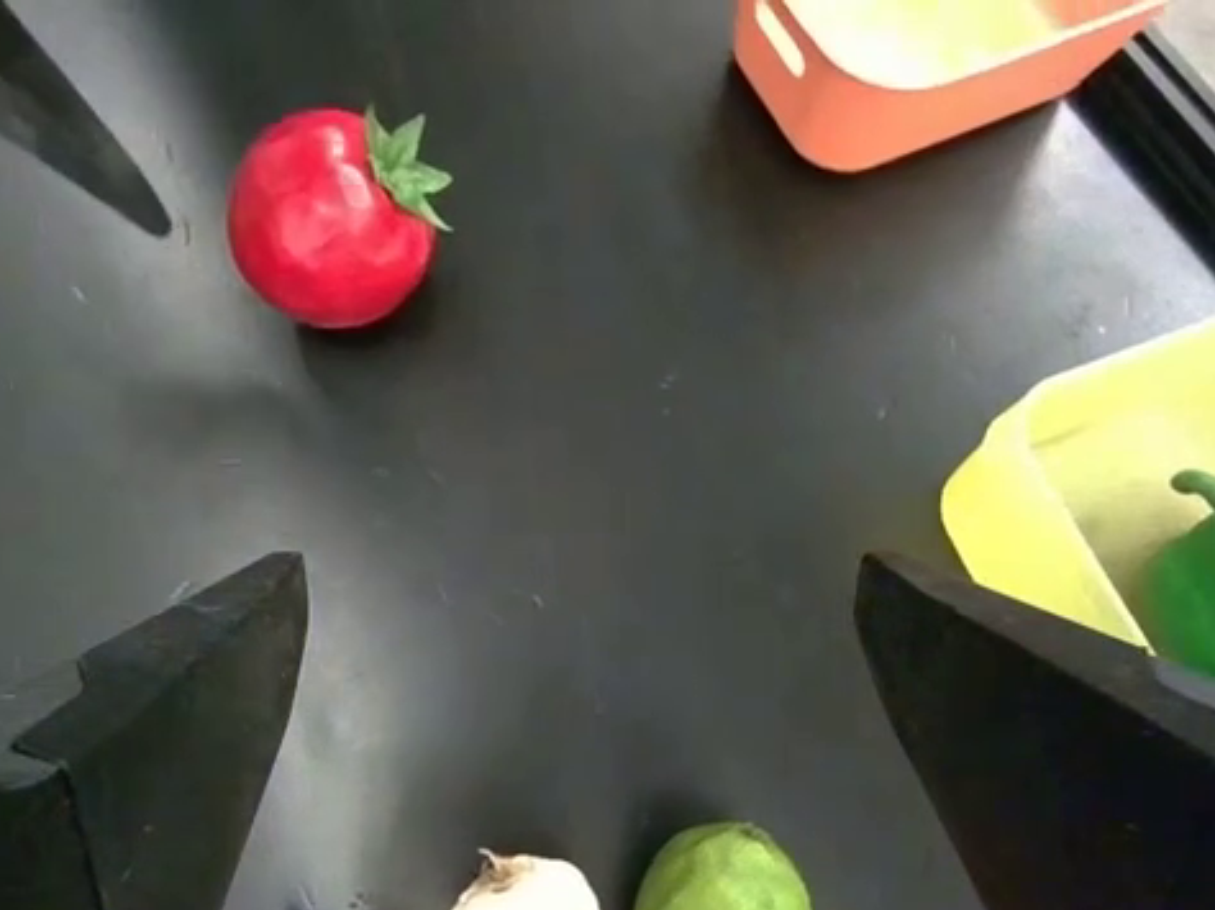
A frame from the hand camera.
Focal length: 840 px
Looking at this image, is the glossy red tomato at (331,219) placed to the right or the left of the white garlic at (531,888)?
[A] left
[B] right
-> [A] left
which way does the white garlic move in the image to get to the glossy red tomato at (331,219), up or down?
[A] down
[B] up
-> [B] up
Estimate the width of the glossy red tomato at (331,219): is it below 14 centimetres?
[A] No
[B] Yes
-> [B] Yes
